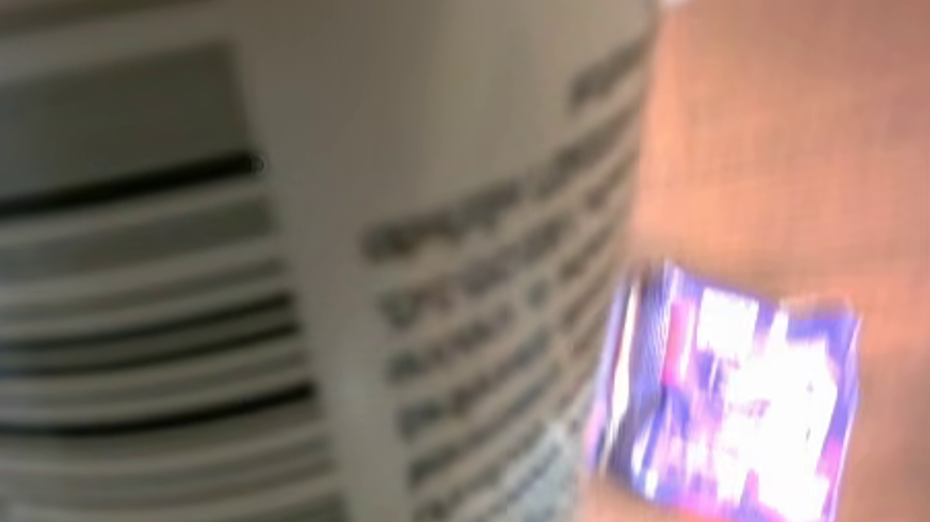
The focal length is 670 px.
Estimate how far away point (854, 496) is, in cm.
43.5
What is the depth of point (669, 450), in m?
0.37
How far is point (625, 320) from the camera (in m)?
0.40
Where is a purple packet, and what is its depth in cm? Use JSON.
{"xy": [726, 403], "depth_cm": 36.9}
